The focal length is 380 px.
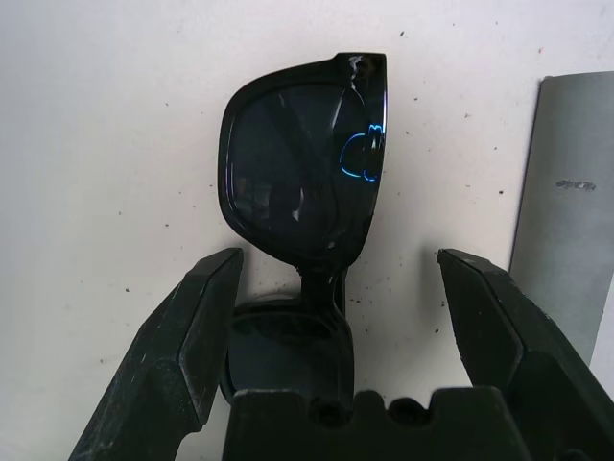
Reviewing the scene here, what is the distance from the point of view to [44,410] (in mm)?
156

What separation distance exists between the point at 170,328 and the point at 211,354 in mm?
17

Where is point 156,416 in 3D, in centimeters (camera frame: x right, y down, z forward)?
(-2.8, 3.6, 7.3)

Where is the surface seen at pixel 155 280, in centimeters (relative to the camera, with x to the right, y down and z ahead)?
(-5.6, 2.0, 14.4)

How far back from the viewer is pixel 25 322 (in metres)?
0.143

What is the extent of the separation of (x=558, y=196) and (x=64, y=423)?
216 millimetres

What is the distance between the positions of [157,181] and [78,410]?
105 mm

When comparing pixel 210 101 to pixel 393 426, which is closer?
pixel 393 426

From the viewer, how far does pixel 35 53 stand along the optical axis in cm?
11.6

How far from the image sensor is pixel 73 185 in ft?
0.425

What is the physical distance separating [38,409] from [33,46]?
0.139 meters

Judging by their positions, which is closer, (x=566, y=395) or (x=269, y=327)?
(x=566, y=395)

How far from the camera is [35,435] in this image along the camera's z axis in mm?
159

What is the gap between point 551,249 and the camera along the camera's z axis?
141mm

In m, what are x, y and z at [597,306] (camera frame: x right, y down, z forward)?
(0.111, 0.030, 0.143)

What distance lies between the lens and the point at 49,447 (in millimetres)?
162

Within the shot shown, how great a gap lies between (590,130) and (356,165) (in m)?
0.082

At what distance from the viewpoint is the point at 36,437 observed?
0.160 meters

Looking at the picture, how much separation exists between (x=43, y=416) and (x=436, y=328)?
0.170 meters

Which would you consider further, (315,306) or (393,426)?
(315,306)

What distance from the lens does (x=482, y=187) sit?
0.148 m
